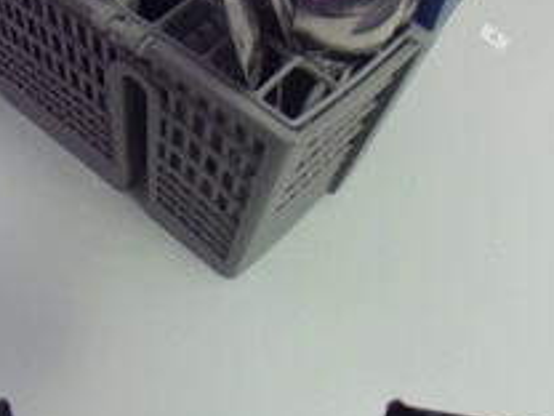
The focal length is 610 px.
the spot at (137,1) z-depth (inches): 6.4
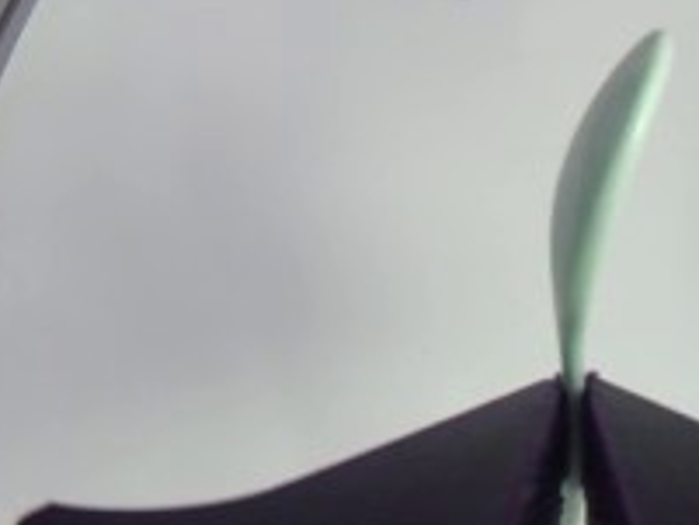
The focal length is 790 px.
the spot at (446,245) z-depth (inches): 11.8
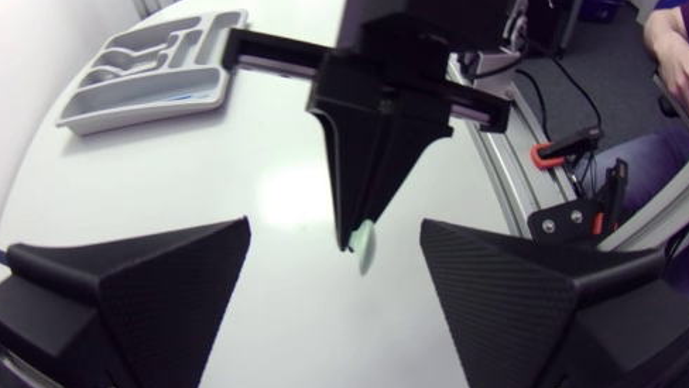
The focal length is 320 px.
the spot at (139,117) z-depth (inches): 16.9
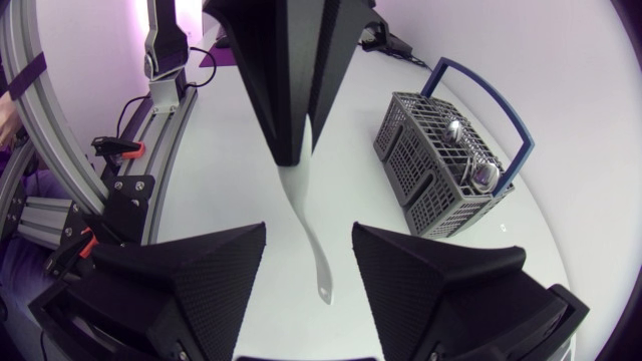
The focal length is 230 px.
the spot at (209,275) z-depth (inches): 2.5
